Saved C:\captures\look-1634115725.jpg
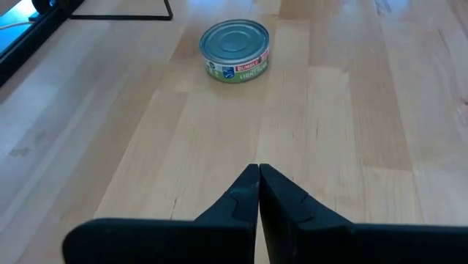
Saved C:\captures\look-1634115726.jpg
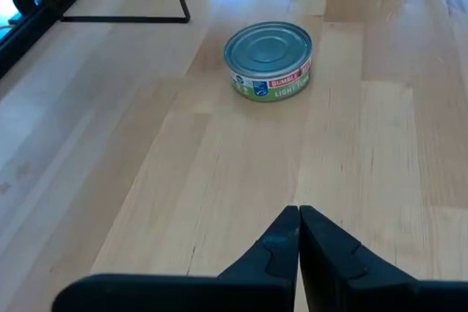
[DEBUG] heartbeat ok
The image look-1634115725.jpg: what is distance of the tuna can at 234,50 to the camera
roughly 0.271 m
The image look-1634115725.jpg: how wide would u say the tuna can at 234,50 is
roughly 0.079 m
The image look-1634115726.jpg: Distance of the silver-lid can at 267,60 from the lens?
roughly 0.270 m
